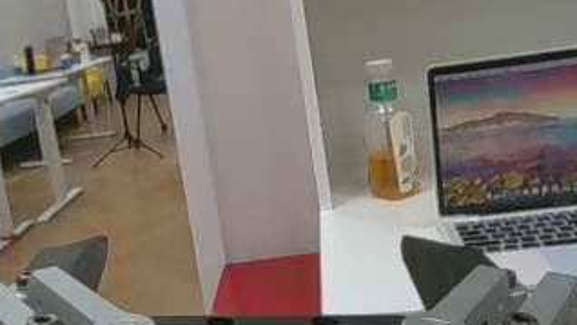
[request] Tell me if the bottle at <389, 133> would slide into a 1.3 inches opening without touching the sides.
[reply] no
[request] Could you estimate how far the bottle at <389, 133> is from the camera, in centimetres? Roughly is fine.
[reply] about 102 centimetres
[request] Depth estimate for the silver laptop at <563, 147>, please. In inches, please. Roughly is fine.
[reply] about 34 inches
